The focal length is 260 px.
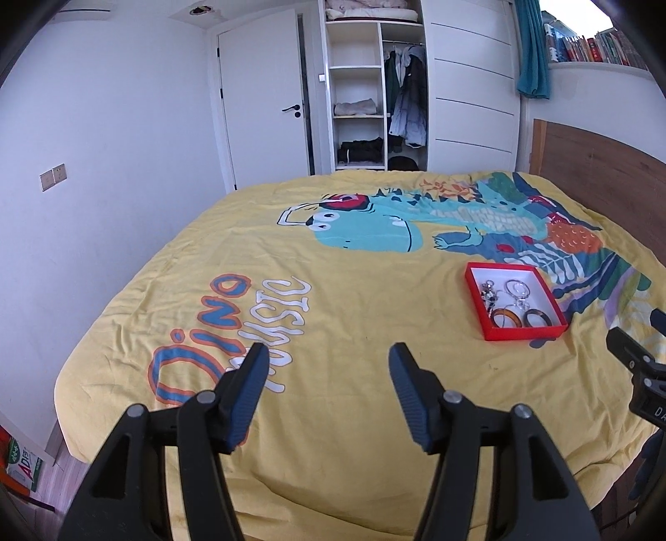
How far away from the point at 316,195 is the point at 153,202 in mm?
1222

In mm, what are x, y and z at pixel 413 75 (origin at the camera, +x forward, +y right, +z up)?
(1227, 562, 1369)

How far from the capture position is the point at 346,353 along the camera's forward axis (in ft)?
1.350

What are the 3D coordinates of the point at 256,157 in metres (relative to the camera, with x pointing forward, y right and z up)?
(2.108, -0.682, 1.148)

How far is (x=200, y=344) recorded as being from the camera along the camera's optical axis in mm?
423

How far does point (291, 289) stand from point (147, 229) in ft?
4.781

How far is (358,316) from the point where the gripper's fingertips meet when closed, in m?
0.356

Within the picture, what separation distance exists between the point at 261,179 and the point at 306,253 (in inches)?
74.53

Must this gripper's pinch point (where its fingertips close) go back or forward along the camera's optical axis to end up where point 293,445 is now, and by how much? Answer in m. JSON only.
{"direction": "forward", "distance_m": 0.151}

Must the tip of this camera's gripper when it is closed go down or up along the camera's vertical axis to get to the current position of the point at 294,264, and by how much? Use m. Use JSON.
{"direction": "up", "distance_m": 0.074}

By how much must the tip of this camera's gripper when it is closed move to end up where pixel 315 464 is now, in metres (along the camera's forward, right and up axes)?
(0.130, -0.018, -0.196)

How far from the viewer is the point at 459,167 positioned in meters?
1.501

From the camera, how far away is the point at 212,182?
2108 millimetres

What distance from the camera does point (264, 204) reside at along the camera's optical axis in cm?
103.9

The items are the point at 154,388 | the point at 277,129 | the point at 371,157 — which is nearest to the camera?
the point at 154,388

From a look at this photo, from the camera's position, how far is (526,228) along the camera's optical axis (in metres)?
0.729

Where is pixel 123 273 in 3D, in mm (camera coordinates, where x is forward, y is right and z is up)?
(1186, -1258, 43)

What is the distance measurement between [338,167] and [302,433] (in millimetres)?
1741

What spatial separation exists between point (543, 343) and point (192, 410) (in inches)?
21.75

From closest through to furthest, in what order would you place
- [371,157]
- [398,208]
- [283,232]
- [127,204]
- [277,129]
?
1. [283,232]
2. [398,208]
3. [127,204]
4. [371,157]
5. [277,129]

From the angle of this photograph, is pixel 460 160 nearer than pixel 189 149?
Yes

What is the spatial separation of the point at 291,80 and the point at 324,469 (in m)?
2.314

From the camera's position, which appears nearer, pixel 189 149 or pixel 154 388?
pixel 154 388

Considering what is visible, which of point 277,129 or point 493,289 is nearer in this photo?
point 493,289

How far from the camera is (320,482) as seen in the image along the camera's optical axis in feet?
0.790

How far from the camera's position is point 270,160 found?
6.867 ft

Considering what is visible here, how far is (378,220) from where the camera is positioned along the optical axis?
0.816m
